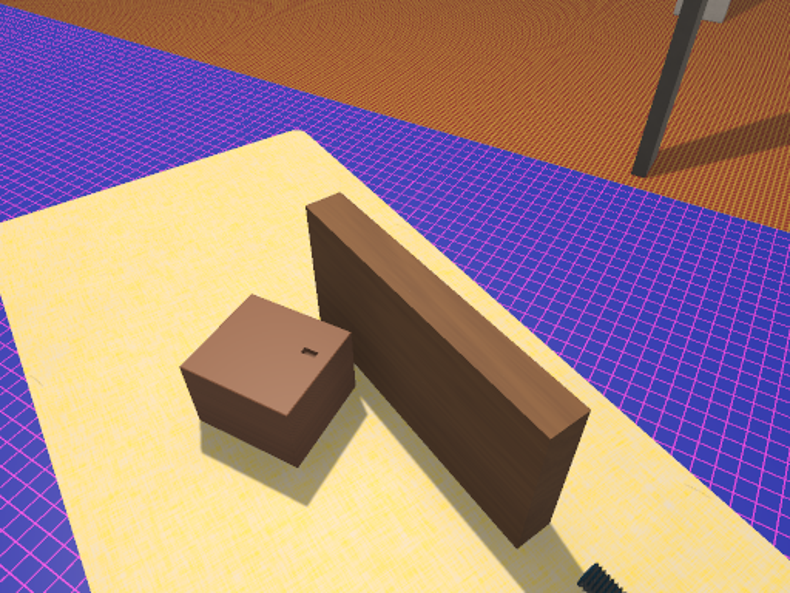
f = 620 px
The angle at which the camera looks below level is 44°.
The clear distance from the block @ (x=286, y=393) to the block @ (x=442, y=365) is 0.01m.
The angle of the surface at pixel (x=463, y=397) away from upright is 0°.
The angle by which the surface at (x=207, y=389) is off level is 90°.
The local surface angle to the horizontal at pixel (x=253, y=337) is 0°.
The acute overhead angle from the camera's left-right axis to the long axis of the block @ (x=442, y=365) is 54°.
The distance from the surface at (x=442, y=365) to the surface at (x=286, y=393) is 0.09m.
